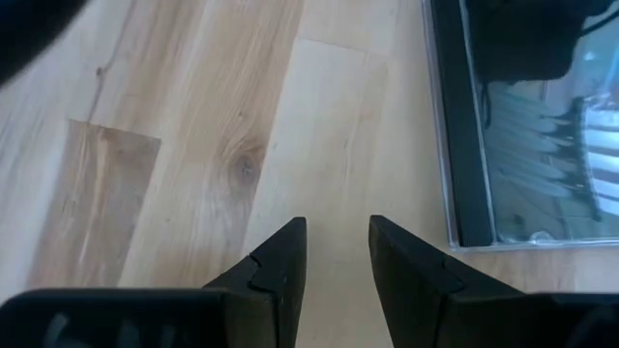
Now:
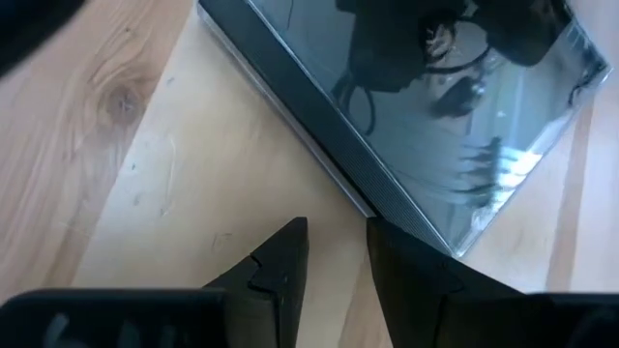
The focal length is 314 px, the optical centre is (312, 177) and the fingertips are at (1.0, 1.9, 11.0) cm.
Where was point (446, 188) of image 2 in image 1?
[538, 175]
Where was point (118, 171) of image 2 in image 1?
[247, 221]
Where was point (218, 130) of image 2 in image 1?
[317, 176]
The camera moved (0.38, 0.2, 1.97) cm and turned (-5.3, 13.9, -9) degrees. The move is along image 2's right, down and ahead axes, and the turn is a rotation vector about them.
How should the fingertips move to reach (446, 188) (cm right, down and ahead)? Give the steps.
In image 1: (538, 175)
Lens distortion: too large to triangulate
Depth ≈ 12.3 cm
Right of the camera = (x - centre x) × depth / focal length = (446 - 312) × 12.3 / 314 = 5.2 cm
Down from the camera = (y - centre y) × depth / focal length = (188 - 177) × 12.3 / 314 = 0.4 cm
Offset = (right, down, depth) - fingertips = (5.2, 0.4, 12.3) - (1.0, 1.9, 11.0) = (4.2, -1.5, 1.3) cm
Would the fingertips close on that exact spot? no
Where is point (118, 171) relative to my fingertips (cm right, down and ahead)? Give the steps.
In image 1: (247, 221)
Lens distortion: small
Corrected for the turn = (247, 221) rotated by (5.3, -13.9, 9) degrees = (158, 176)
Disparity in x = 158 - 118 = 40 px
Pixels from centre = 158 - 312 = -154 px
Depth = (focal length × move right - pixels from centre × move ahead) / disparity = (314 × 0.38 - (-154) × 1.97) / 40 = (119.32 - (-303.38)) / 40 = 422.7 / 40 = 10.6 cm
Right of the camera = (x - centre x) × depth / focal length = (118 - 312) × 10.6 / 314 = -6.5 cm
Down from the camera = (y - centre y) × depth / focal length = (171 - 177) × 10.6 / 314 = -0.2 cm
Offset = (right, down, depth) - fingertips = (-6.5, -0.2, 10.6) - (1.0, 1.9, 11.0) = (-7.5, -2.1, -0.4) cm
Would the fingertips close on that exact spot? no
